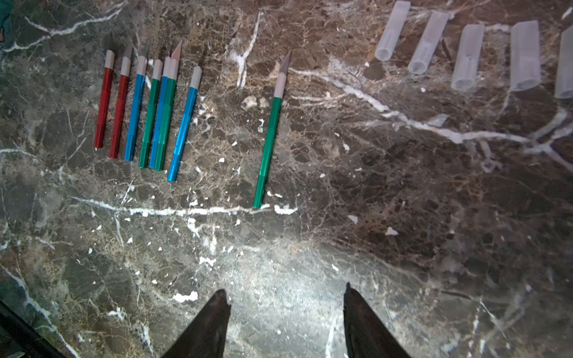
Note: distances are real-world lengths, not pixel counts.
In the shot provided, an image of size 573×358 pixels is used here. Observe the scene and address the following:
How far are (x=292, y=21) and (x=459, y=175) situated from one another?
0.184m

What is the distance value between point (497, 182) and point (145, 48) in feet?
1.186

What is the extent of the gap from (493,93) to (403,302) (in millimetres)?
152

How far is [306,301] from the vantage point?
16.9cm

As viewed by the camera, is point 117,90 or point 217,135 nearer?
point 217,135

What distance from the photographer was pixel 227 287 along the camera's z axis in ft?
0.629

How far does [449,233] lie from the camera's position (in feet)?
0.465

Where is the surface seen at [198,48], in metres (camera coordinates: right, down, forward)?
(-0.092, -0.137, 0.218)

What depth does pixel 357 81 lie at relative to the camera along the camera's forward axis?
166 millimetres

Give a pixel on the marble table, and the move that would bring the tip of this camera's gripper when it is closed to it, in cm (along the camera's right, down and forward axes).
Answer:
(403, 217), offset (9.0, -2.7, 5.6)

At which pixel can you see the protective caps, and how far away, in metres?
[468,56], 0.137 metres

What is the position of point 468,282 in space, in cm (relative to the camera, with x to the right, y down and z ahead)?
(12.7, 6.3, 13.7)

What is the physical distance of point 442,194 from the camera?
0.144 metres

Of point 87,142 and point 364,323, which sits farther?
point 87,142

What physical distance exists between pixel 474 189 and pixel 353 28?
149 mm

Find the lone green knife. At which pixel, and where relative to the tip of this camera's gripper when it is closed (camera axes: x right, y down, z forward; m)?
[270, 136], offset (-0.012, -0.091, 0.088)

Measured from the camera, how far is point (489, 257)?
13.4cm

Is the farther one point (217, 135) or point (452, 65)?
point (217, 135)

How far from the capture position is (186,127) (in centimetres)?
21.2

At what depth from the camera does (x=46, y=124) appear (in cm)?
29.4
